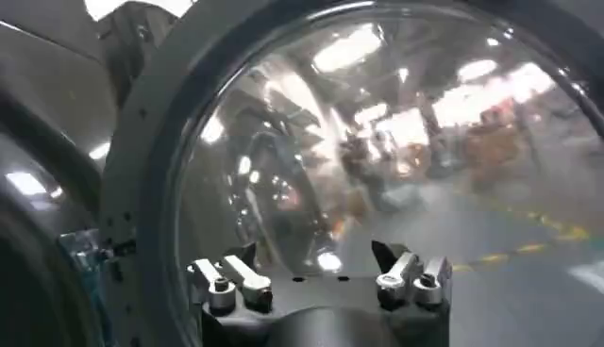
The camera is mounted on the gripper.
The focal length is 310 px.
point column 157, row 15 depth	53 cm
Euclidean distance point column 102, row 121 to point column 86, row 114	2 cm
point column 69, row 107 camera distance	33 cm
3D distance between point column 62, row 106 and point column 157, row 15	28 cm
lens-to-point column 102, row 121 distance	37 cm
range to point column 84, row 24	40 cm
